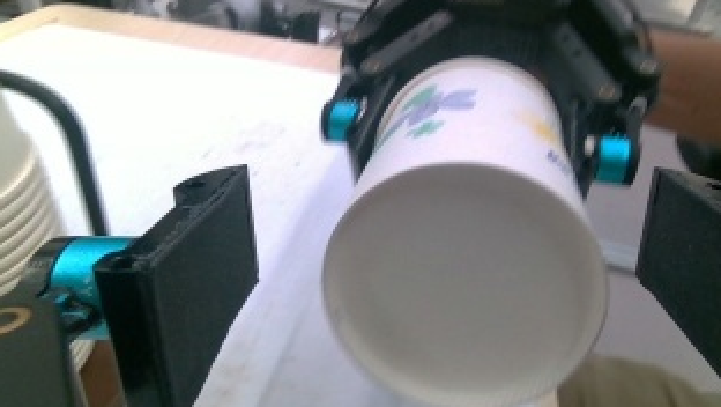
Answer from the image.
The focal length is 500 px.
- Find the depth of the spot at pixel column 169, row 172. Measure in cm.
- I'd say 36.7 centimetres.
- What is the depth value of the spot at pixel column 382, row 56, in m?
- The camera is 0.194 metres from the spot at pixel column 382, row 56.
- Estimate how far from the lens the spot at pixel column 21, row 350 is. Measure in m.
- 0.061 metres.
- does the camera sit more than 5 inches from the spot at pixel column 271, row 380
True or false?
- true
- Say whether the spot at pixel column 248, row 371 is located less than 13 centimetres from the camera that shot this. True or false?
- false
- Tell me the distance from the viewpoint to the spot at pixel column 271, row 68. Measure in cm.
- It's 52.1 centimetres away.
